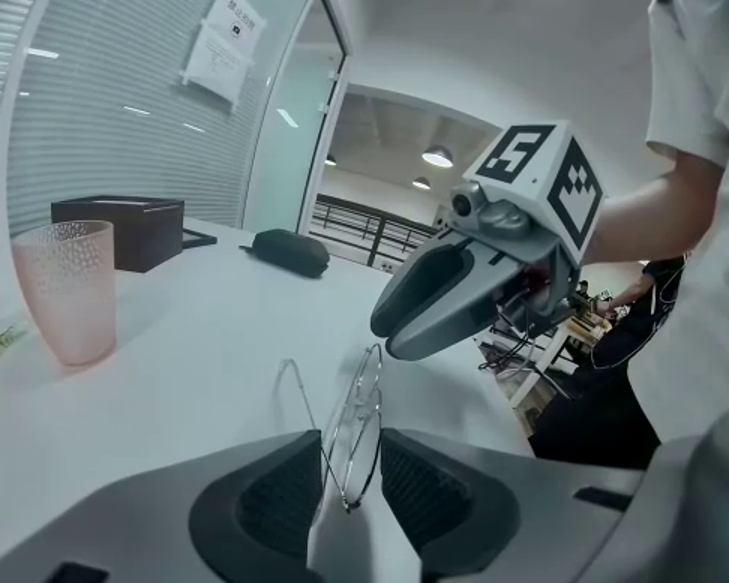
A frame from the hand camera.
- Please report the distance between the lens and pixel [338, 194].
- 163.5 inches
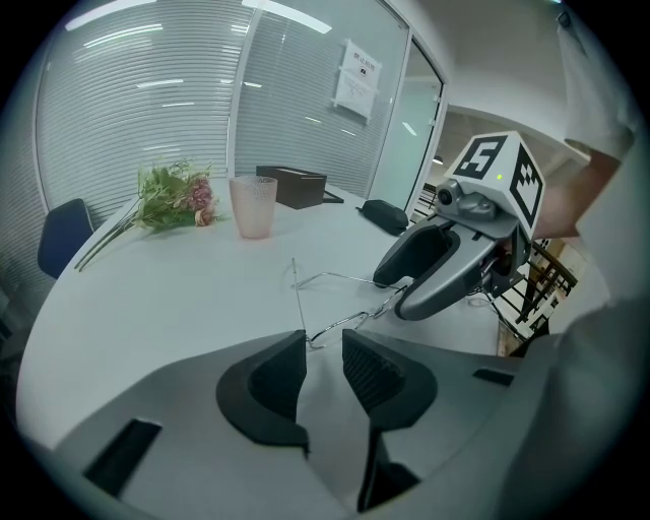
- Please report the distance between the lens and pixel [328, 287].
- 7.7 inches
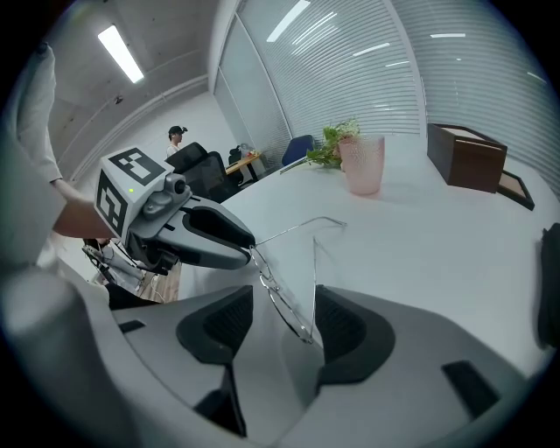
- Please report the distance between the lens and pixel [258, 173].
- 99.8 inches
